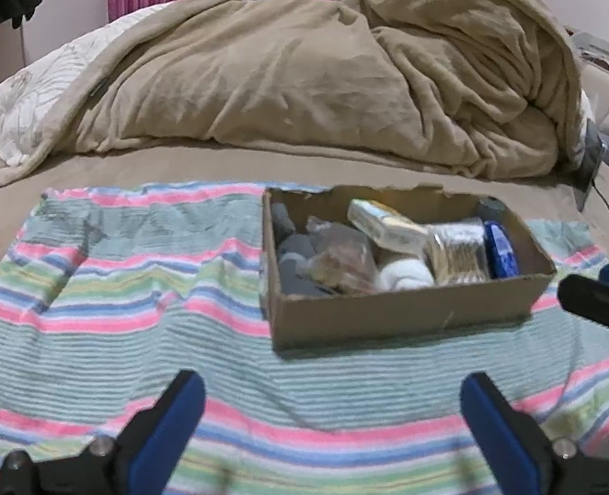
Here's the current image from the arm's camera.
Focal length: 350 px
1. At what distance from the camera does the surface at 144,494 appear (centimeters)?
6.6 cm
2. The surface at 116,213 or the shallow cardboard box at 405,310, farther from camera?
The surface at 116,213
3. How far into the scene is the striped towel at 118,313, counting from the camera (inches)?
10.8 in
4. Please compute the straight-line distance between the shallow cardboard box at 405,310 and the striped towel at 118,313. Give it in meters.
0.244 m
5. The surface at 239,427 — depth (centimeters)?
19.7 cm
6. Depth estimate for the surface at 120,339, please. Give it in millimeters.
259 mm
